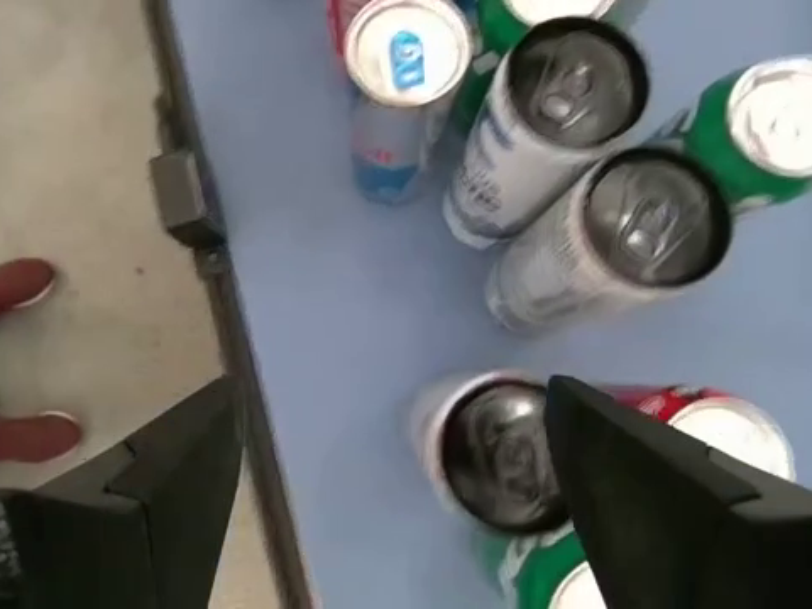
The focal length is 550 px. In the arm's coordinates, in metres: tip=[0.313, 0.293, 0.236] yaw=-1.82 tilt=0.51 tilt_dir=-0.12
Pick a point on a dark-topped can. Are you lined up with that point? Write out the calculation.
Dark-topped can: at (499, 444)
Going straight down, the gripper lands at: (396, 395)
Error right in the picture ≈ 0.033 m
Error up in the picture ≈ -0.015 m
Picture right, in the arm's axes = (cos(yaw), sin(yaw)) = (cos(-1.82), sin(-1.82)) = (-0.247, -0.969)
Picture up, in the arm's axes = (-sin(yaw), cos(yaw)) = (0.969, -0.247)
Move = error right × picture right + error up × picture up = 0.033 × (-0.247, -0.969) + (-0.015) × (0.969, -0.247) = (-0.023, -0.028) m
New position = tip + move = (0.313, 0.293) + (-0.023, -0.028) = (0.290, 0.265) m
Distance to move = √((-0.023)² + (-0.028)²) = 0.036 m
Lined up (within 0.02 m)? 0.036 ≥ 0.02, so no
